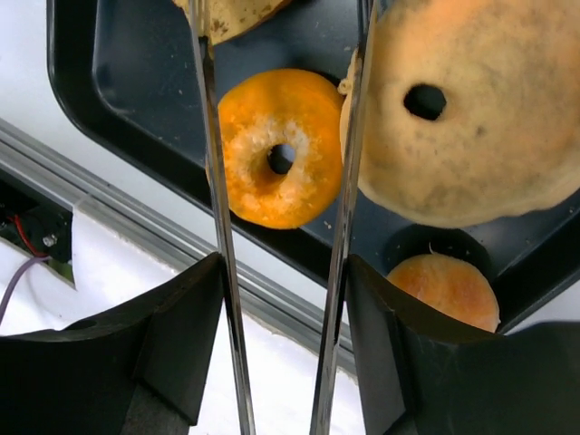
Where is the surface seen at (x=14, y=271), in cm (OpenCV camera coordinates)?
(-35.5, 7.1, 44.0)

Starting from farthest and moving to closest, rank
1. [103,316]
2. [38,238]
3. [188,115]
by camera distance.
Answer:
[38,238], [188,115], [103,316]

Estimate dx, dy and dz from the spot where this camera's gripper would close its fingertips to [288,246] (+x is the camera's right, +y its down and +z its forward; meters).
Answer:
(-0.001, 0.002, 0.097)

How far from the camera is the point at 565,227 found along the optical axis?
0.615 ft

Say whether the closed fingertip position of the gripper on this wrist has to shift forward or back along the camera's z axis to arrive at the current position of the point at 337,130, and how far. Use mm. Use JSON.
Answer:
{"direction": "forward", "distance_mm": 28}

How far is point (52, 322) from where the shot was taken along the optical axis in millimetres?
469

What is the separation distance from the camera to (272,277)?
287 millimetres

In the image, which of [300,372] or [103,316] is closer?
[103,316]

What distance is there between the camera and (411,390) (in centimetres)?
6.3

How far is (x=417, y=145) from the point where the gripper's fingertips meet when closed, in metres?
0.07

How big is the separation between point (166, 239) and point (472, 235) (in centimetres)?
24.6

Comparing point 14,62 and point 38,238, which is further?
point 38,238

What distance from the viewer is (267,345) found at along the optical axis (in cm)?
31.4

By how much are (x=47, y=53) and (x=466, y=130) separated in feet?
0.86

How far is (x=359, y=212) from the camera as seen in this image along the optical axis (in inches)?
9.09

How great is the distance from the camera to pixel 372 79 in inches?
6.00

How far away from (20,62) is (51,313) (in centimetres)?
32.4

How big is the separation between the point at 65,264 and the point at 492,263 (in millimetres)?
421

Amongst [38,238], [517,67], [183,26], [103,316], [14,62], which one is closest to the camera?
[103,316]

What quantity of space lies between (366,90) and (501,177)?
0.07 meters

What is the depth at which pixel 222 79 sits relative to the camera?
8.75 inches

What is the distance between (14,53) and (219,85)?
0.602ft

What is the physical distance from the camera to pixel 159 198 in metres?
0.29

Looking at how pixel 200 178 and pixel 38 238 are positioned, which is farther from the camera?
pixel 38 238

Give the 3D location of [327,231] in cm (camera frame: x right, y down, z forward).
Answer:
(2.0, 1.1, 24.7)

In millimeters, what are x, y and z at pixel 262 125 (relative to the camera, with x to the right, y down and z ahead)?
(-19, -47, 186)

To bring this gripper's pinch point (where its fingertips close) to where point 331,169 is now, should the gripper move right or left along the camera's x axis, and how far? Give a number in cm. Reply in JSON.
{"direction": "right", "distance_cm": 2.3}
